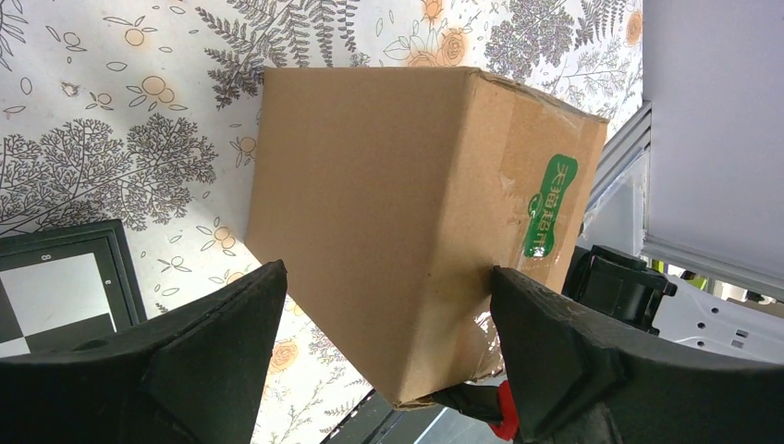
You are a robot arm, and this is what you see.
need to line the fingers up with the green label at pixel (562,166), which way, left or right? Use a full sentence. The green label is positioned to the gripper's right.
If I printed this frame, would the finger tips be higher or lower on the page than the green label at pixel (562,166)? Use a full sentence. In the frame, the finger tips appear lower than the green label at pixel (562,166).
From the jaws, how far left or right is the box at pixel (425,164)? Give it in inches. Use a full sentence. The TCP must translate sideways to align with the box, by 0.5 inches right.
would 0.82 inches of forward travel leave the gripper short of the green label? yes
